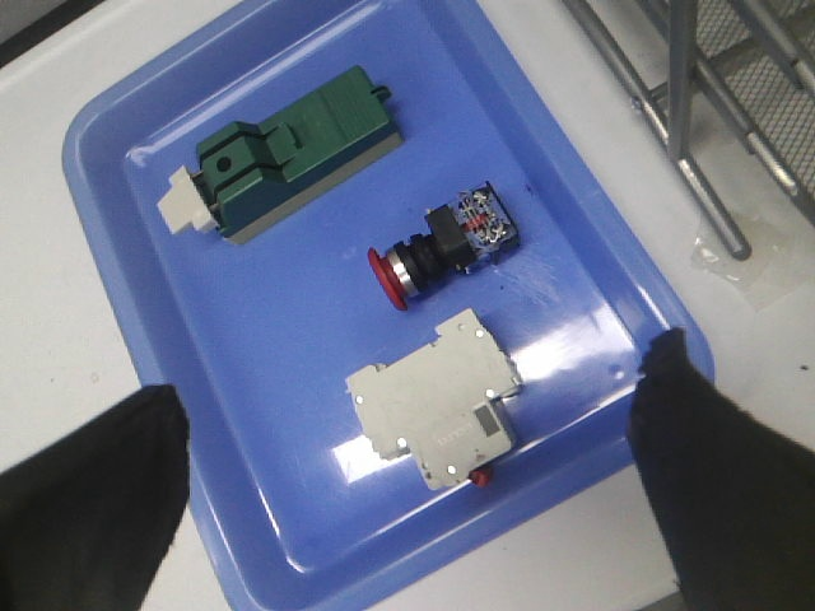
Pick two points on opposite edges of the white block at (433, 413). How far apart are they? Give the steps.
Actual size ≈ 7.7 cm
Edge pixels: (373, 448), (515, 367)
Size in pixels = √((515 - 373)² + (448 - 367)²) = 163 px
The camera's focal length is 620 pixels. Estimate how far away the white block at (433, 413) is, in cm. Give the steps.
Depth = focal length · actual size / size in pixels = 620 · 7.7 / 163 = 29.3 cm
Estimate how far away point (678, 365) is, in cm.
9.4
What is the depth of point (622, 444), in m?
0.28
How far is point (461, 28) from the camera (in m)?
0.35
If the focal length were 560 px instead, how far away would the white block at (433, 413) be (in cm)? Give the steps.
Depth = focal length · actual size / size in pixels = 560 · 7.7 / 163 = 26.5 cm
